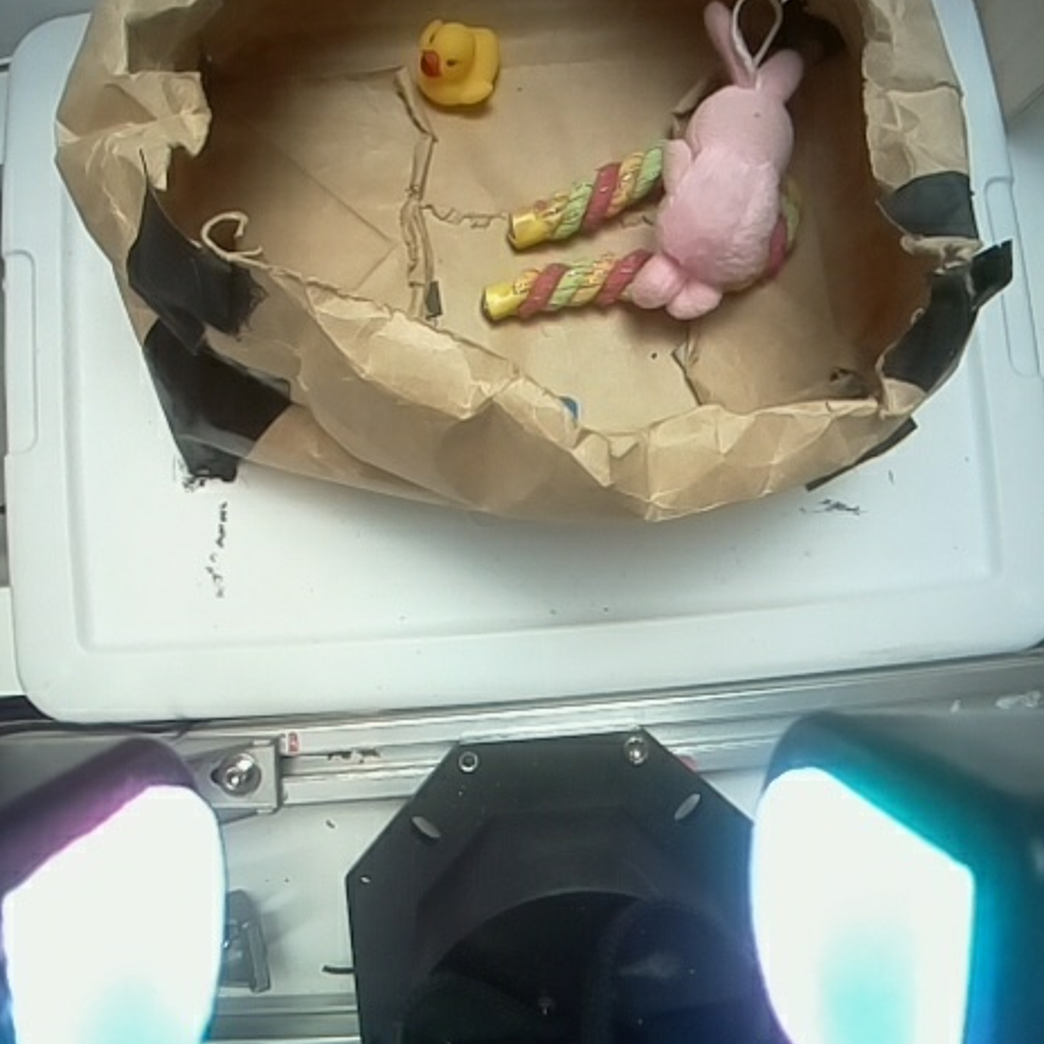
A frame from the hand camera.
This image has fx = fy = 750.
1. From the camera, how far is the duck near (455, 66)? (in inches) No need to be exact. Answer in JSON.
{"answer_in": 11}
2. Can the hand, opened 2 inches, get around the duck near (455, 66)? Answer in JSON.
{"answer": true}
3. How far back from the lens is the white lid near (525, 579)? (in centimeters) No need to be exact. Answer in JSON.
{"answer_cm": 29}
